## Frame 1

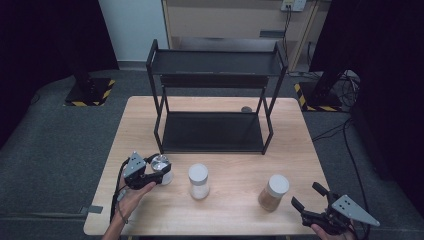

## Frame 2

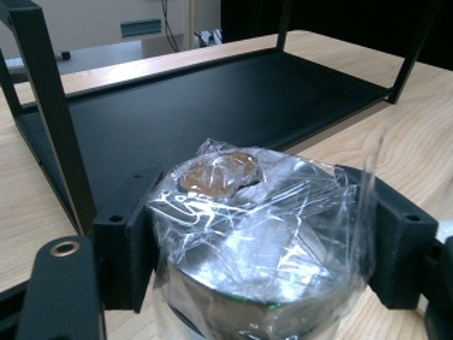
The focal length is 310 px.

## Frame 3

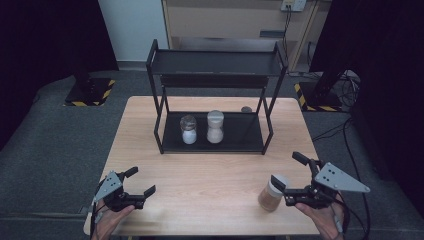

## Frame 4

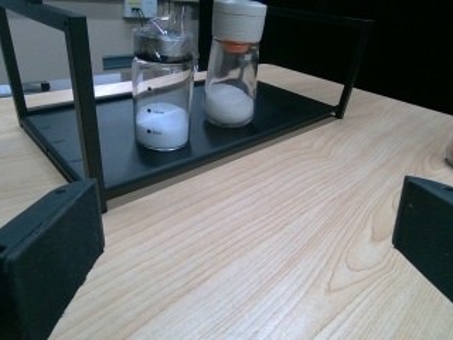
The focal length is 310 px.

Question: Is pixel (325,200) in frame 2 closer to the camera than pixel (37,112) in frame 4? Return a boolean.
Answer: True

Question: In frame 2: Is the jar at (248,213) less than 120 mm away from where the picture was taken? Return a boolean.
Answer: True

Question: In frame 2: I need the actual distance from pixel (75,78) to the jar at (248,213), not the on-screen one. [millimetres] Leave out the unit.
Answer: 505

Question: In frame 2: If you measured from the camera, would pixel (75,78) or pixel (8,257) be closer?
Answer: pixel (8,257)

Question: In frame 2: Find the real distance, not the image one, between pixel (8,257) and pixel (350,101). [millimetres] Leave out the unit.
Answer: 437

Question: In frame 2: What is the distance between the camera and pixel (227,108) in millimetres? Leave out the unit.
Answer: 406

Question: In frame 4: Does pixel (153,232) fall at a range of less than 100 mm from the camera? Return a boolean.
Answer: False

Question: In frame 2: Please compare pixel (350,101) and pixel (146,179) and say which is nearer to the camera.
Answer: pixel (146,179)

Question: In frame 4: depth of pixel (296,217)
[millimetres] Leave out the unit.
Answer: 304

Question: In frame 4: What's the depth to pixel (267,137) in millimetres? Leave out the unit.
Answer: 436

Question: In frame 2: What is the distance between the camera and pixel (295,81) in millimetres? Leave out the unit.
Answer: 493

